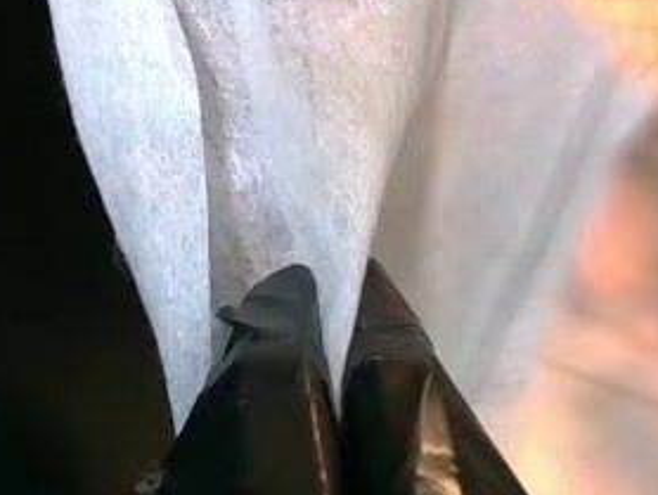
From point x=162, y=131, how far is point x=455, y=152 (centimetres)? 4.5 cm
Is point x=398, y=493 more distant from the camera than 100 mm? no
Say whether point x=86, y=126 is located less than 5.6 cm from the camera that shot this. no
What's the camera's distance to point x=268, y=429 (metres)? 0.070 m
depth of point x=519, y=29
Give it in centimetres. 13.3 cm
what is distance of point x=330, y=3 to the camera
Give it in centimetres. 10.8 cm
